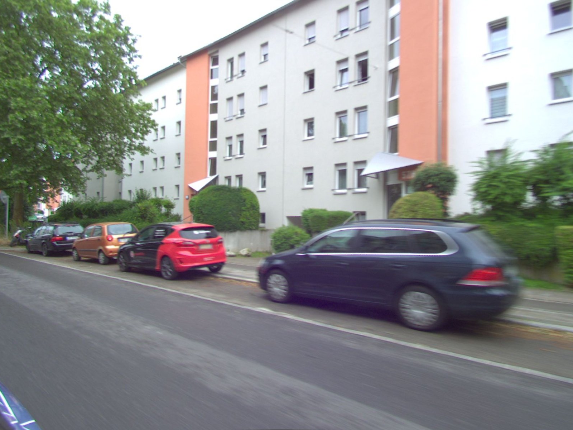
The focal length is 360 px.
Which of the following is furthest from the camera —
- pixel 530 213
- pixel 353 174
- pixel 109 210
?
pixel 109 210

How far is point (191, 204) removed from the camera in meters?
21.7

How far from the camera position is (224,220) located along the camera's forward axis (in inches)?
749

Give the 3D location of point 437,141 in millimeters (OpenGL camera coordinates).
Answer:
(6276, 2990, -14976)

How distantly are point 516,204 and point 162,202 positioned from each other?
72.5 ft

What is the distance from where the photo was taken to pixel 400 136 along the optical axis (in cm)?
1604

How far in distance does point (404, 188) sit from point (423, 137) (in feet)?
7.61

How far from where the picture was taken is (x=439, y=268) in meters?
4.71

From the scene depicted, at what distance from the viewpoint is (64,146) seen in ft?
64.4

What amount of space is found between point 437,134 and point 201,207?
12223mm

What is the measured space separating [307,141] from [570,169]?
12.5 m

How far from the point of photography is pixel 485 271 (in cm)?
440

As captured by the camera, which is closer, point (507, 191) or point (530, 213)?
point (507, 191)

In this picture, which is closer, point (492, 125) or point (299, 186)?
point (492, 125)

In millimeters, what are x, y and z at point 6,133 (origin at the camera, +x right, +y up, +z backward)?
(-14186, 3983, -17886)

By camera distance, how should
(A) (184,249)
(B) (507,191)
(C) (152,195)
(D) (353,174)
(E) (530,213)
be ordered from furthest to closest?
(C) (152,195) > (D) (353,174) > (E) (530,213) > (B) (507,191) > (A) (184,249)

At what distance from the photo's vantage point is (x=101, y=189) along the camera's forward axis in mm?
37991

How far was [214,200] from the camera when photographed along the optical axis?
1917 cm

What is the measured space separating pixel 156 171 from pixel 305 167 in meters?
18.0

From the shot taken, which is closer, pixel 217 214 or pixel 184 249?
pixel 184 249

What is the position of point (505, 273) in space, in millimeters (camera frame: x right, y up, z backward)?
(2718, -701, -4482)

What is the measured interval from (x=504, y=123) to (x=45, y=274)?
17259 millimetres

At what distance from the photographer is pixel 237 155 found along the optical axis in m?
24.0
